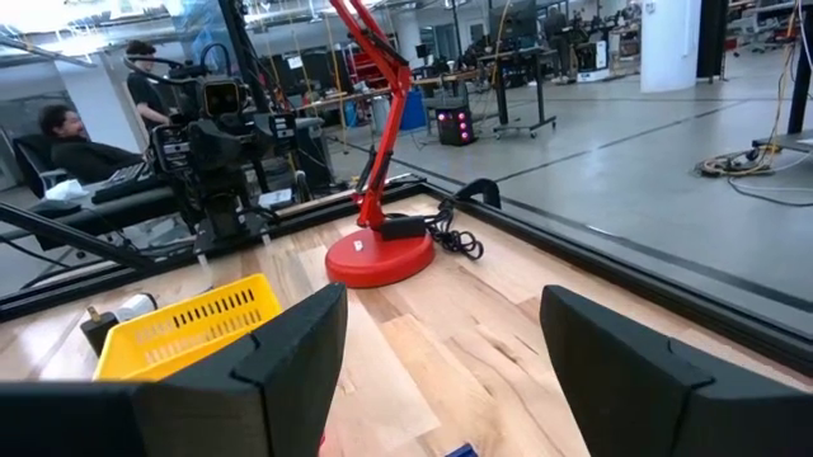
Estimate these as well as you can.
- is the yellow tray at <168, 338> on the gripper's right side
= No.
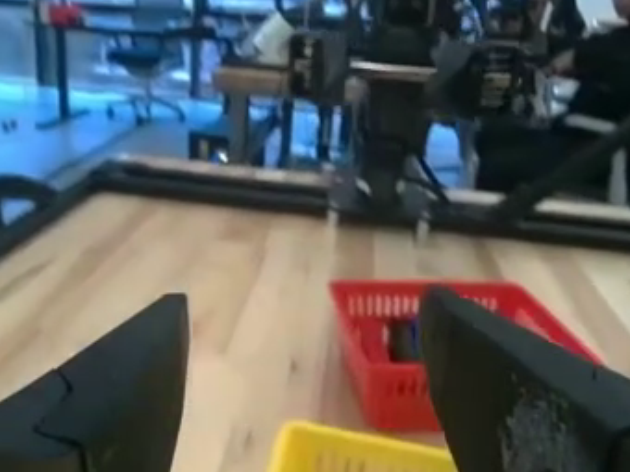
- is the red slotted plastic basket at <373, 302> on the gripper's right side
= Yes.
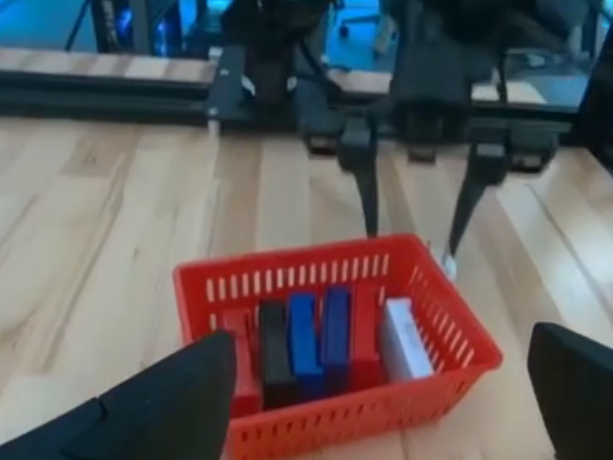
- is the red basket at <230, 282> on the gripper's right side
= No.
